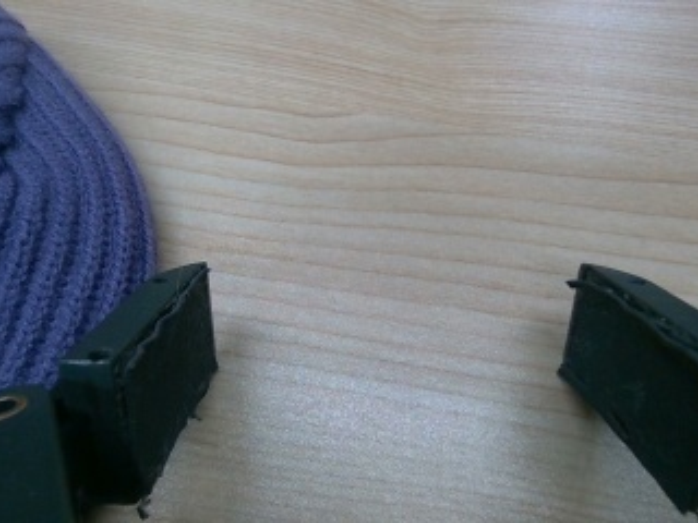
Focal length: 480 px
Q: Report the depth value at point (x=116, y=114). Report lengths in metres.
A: 0.138 m
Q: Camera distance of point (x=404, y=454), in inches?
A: 3.7 in
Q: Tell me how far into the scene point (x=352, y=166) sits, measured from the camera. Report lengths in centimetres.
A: 12.8 cm
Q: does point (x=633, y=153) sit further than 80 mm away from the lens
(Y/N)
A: Y
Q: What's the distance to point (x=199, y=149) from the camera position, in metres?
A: 0.131 m
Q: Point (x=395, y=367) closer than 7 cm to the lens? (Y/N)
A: N
